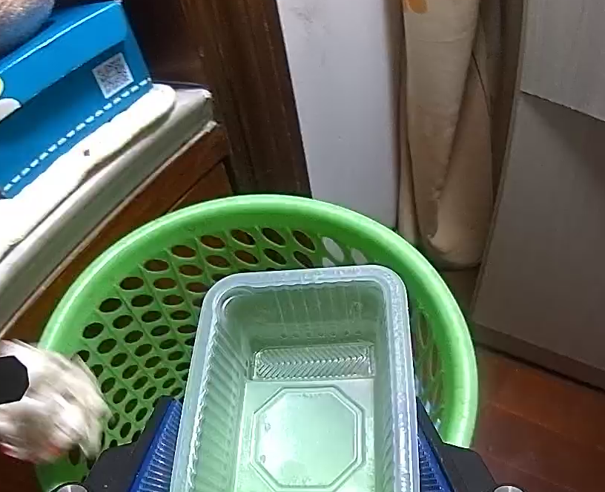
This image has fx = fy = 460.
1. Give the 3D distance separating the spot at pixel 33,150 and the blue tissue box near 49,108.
I'd say 3 centimetres.
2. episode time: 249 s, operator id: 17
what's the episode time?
249 s
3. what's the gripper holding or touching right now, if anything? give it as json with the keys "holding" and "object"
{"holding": true, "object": "clear plastic container"}
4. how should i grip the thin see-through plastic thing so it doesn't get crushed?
lightly, by its opposite sides
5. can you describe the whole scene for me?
a clear plastic tray sits between the gripper's jaws, above a round green basket with holes in its sides. there's a blue box on a ledge to the left, and a beige curtain hangs in the background by a pale panel. the floor on the right is reddish brown, and something whitish is blurred at the left edge.
